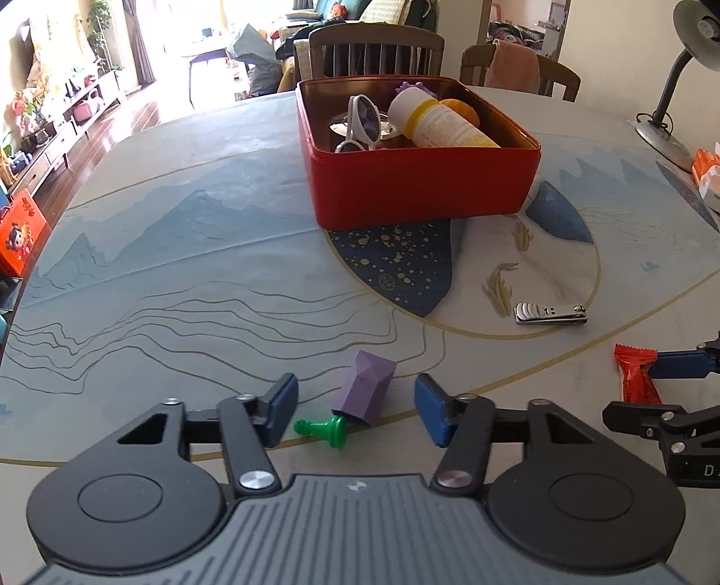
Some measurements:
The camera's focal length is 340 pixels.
how wide would u say the purple faceted block at x=366, y=388 is

The breadth of the purple faceted block at x=366, y=388 is about 2.1 centimeters.

depth from camera for the purple faceted block at x=366, y=388

In this image, the depth of the purple faceted block at x=366, y=388 is roughly 15.7 centimeters.

Which is at a greater distance from the camera, the patterned tablecloth at x=180, y=270 or the small green chess pawn at x=326, y=430?

For the patterned tablecloth at x=180, y=270 versus the small green chess pawn at x=326, y=430, the deeper object is the patterned tablecloth.

Any idea how far the red tin box at x=423, y=180 is from the patterned tablecloth at x=180, y=270?

The Euclidean distance from the red tin box at x=423, y=180 to the patterned tablecloth at x=180, y=270 measures 18.4 centimeters.

